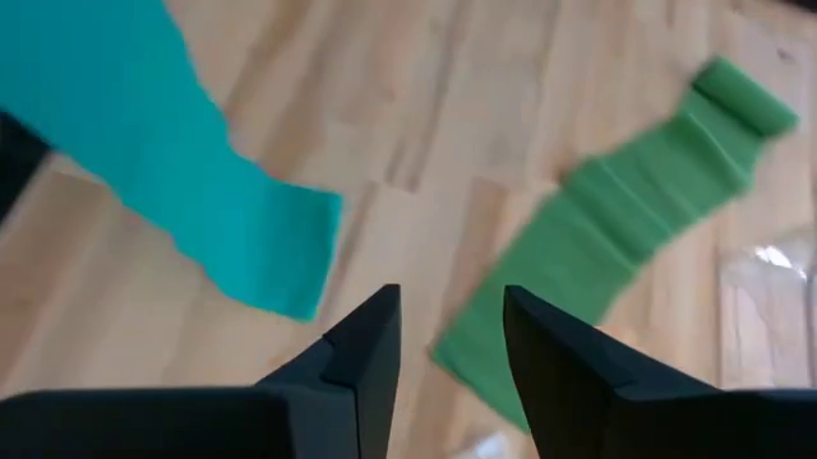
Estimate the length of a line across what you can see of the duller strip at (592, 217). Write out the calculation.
Real size ~ 9.9 cm
Edges: (559, 187), (644, 263)
Apparent size = sqrt((644 - 559)**2 + (263 - 187)**2) = 114 px
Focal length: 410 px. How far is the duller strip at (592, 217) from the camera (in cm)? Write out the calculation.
Depth = focal length * real size / apparent size = 410 * 9.9 / 114 = 35.6 cm
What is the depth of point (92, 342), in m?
0.28
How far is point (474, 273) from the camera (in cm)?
33.6
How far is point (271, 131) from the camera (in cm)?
34.0
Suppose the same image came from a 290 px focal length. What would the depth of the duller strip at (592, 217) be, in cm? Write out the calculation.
Depth = focal length * real size / apparent size = 290 * 9.9 / 114 = 25.2 cm
